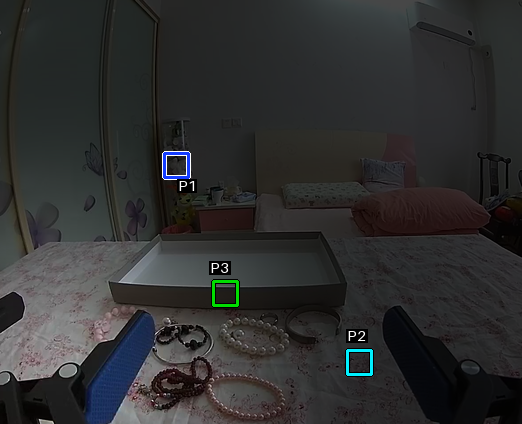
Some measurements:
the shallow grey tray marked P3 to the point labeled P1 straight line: 6.7 feet
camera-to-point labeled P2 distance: 0.8 feet
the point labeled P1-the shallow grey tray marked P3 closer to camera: the shallow grey tray marked P3
